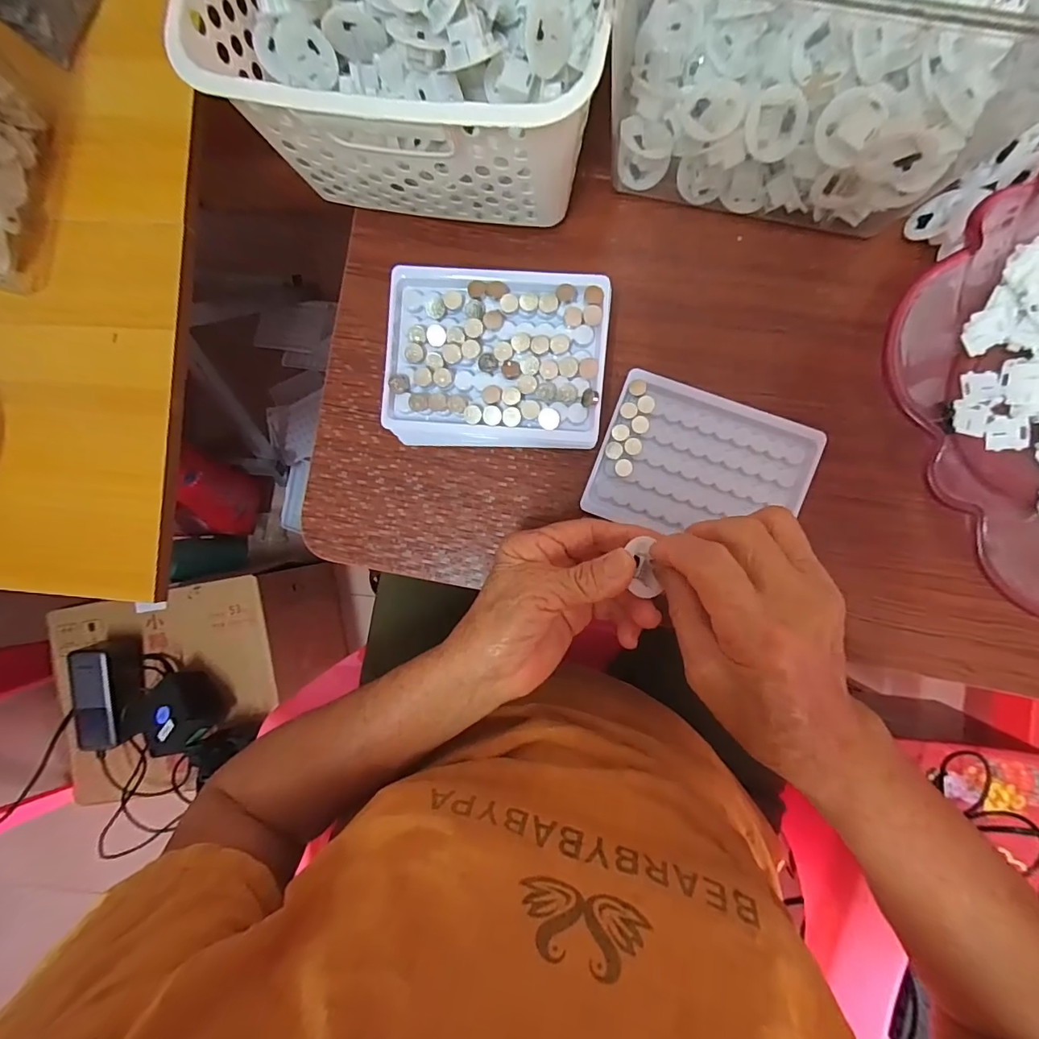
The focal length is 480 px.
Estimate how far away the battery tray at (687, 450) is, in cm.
31.5
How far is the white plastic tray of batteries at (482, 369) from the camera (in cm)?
29.1
